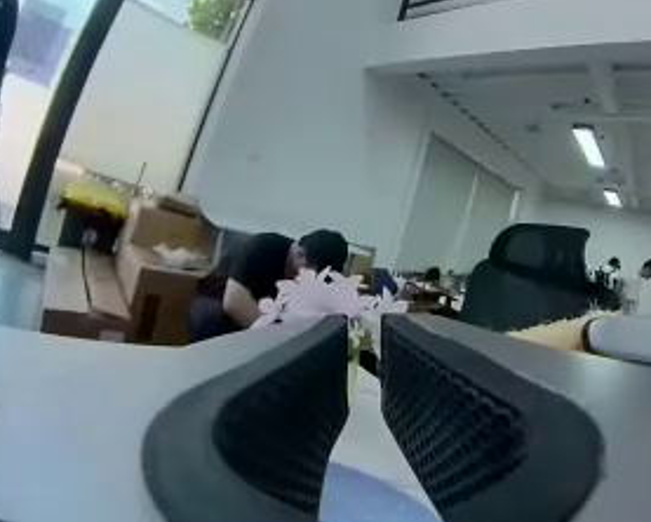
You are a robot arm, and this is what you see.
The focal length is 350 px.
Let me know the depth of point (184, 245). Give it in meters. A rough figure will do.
About 2.13 m.
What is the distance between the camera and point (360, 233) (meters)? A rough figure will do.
About 3.48 m.
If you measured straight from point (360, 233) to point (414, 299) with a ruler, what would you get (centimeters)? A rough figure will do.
About 138 cm.
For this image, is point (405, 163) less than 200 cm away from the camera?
No.
